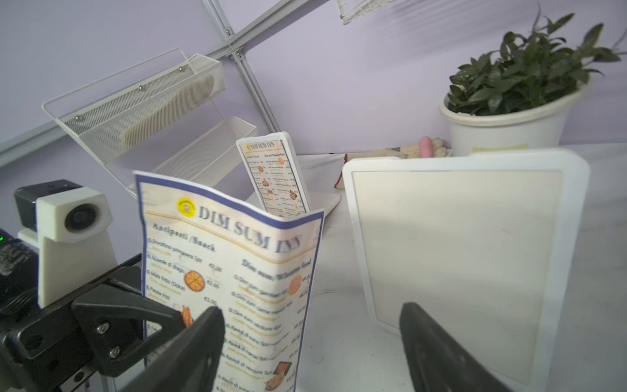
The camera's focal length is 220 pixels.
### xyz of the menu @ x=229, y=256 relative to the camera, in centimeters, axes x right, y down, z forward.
(-5.0, 3.8, 13.8)

